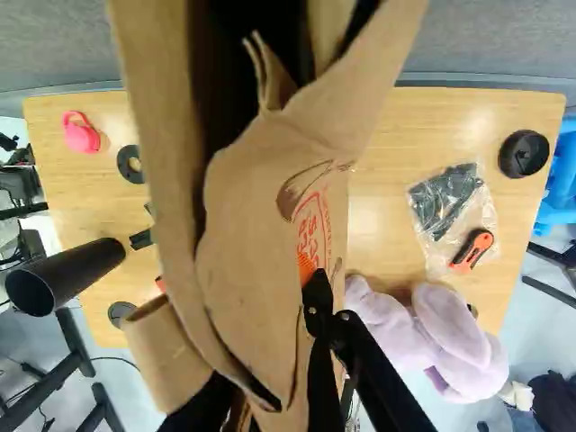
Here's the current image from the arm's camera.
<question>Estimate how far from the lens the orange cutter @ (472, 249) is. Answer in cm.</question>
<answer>45.2</answer>
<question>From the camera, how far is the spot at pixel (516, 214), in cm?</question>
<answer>44.3</answer>
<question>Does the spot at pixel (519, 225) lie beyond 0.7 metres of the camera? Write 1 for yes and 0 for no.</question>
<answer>0</answer>
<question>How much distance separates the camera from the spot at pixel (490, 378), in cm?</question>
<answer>33.6</answer>
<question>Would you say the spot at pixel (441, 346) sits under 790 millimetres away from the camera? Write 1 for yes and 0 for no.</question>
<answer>1</answer>
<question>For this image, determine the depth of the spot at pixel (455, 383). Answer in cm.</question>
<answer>37.1</answer>
